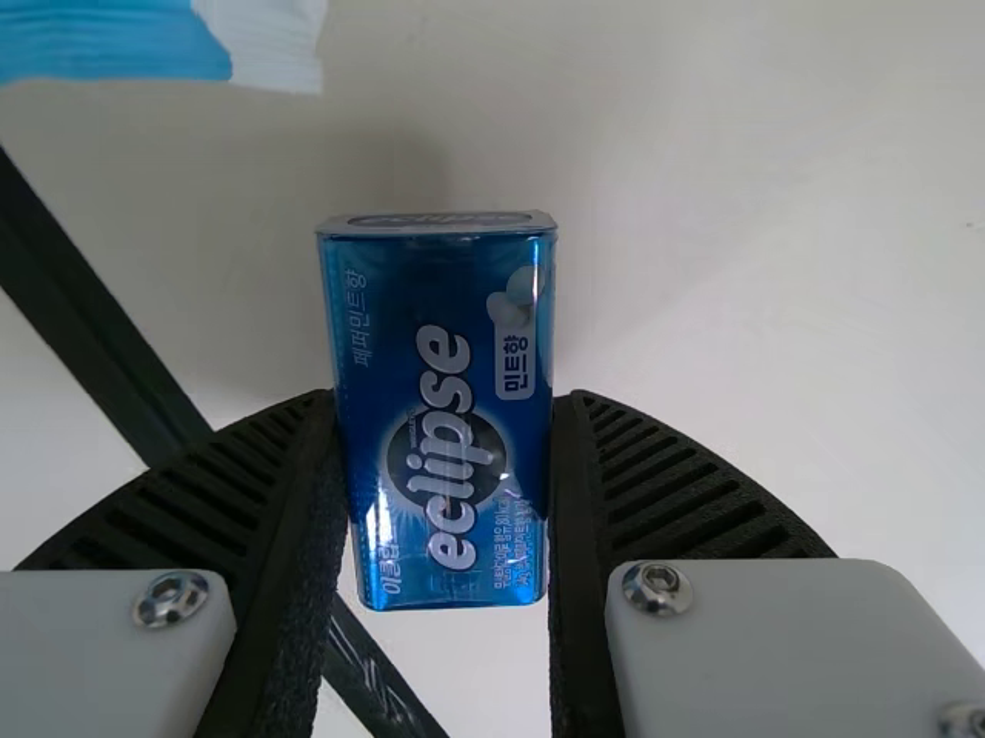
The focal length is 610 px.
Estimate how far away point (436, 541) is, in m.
0.111
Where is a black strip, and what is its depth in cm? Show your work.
Position in the image: (46, 275)
Endpoints: (42, 337), (107, 289)
Size in pixels = √((107 − 42)² + (337 − 289)²) = 81 px
Physical size ≈ 1.9 cm
Depth = focal length × physical size / size in pixels = 610 × 1.9 / 81 = 14.3 cm
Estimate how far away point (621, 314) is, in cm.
15.0
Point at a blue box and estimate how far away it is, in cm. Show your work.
Position in the image: (439, 299)
Endpoints: (339, 413), (550, 407)
Size in pixels = √((550 − 339)² + (413 − 407)²) = 211 px
Physical size ≈ 3.6 cm
Depth = focal length × physical size / size in pixels = 610 × 3.6 / 211 = 10.4 cm
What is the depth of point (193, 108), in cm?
12.5
